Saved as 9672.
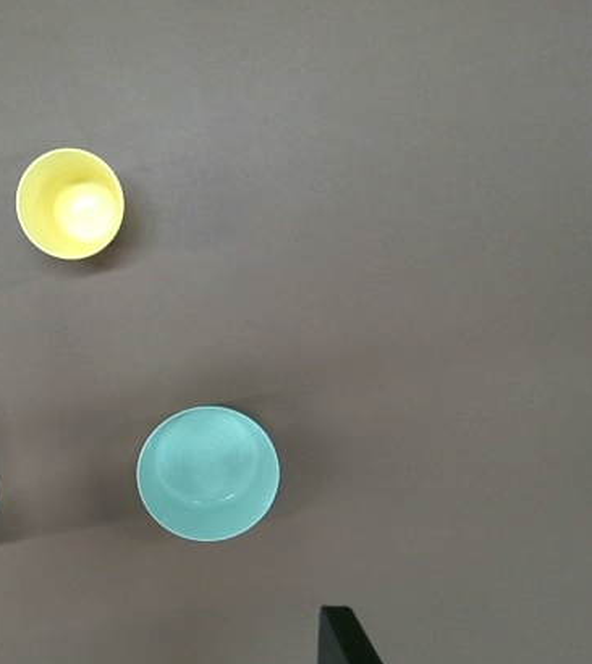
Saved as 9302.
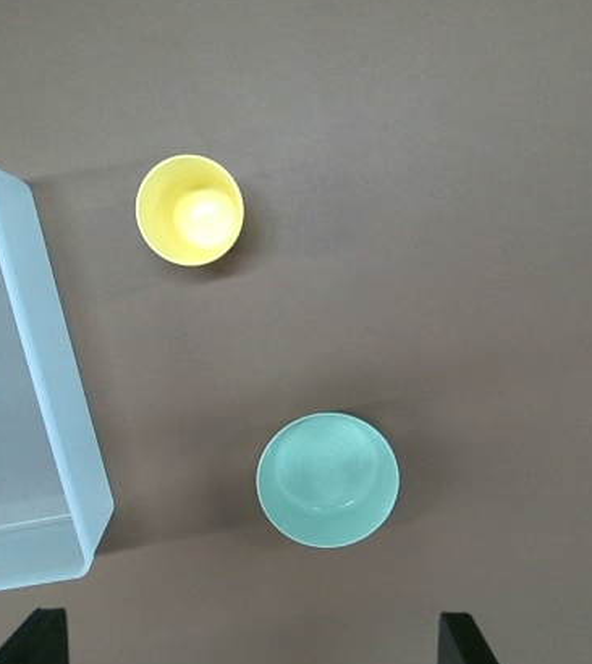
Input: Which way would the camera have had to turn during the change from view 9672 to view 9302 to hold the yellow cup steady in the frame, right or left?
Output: right
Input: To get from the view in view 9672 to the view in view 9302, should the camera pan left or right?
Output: left
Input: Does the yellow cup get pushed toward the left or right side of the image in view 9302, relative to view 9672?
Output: right
